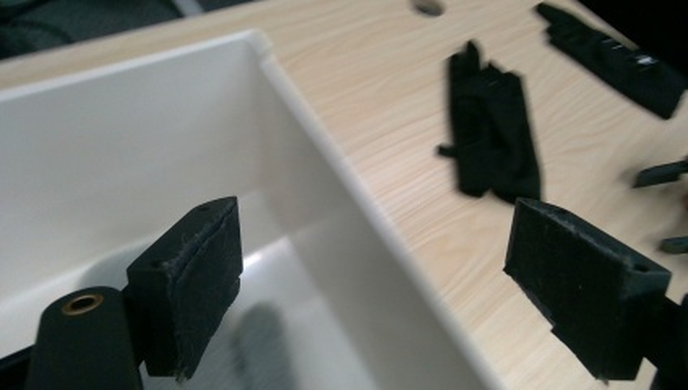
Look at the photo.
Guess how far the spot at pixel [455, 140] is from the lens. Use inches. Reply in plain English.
The camera sees the spot at pixel [455, 140] at a depth of 13.8 inches.
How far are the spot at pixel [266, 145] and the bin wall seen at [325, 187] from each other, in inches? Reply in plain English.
The distance from the spot at pixel [266, 145] to the bin wall seen at [325, 187] is 2.5 inches.
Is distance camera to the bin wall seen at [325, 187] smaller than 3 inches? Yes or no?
No
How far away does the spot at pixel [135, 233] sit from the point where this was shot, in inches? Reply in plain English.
The distance between the lens and the spot at pixel [135, 233] is 9.8 inches.
